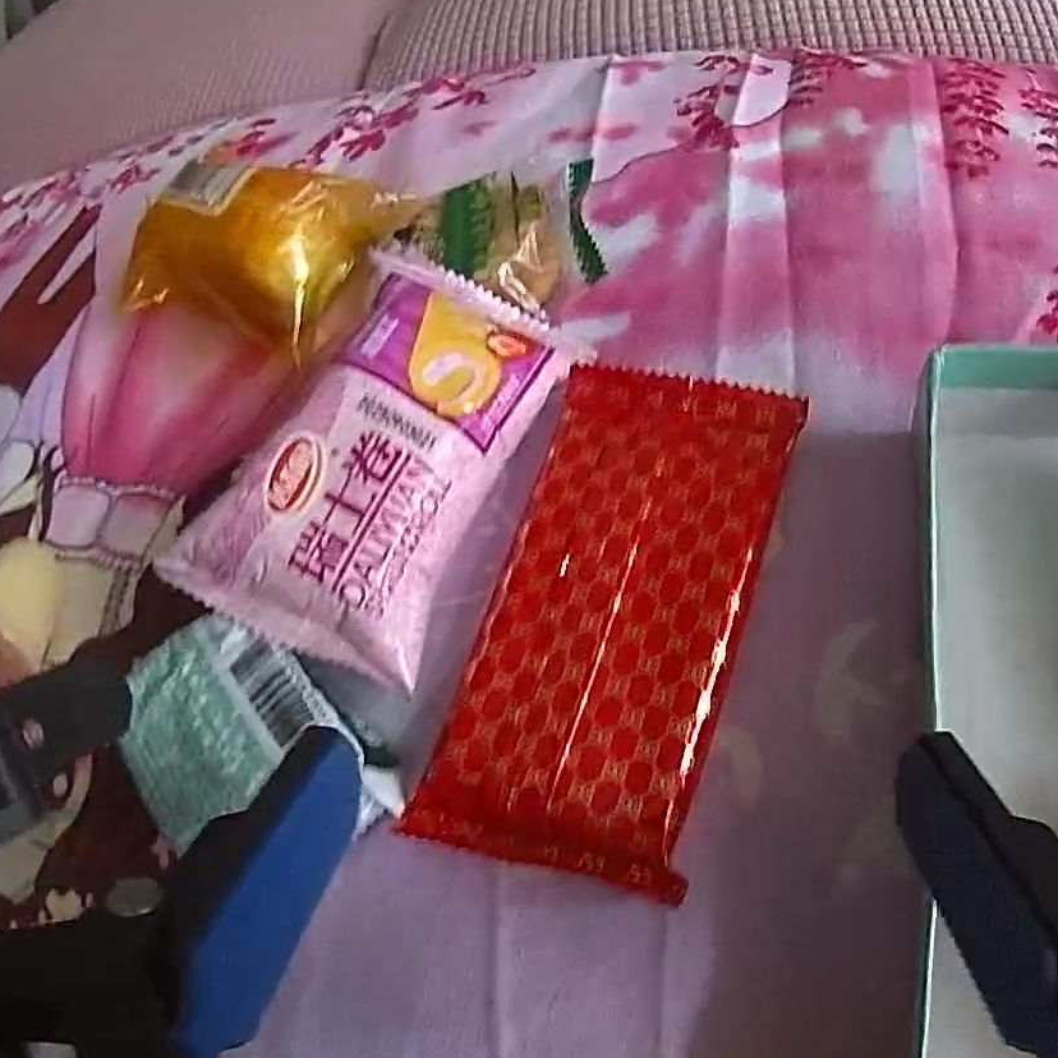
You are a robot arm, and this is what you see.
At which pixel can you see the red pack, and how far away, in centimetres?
(621, 630), 16 cm
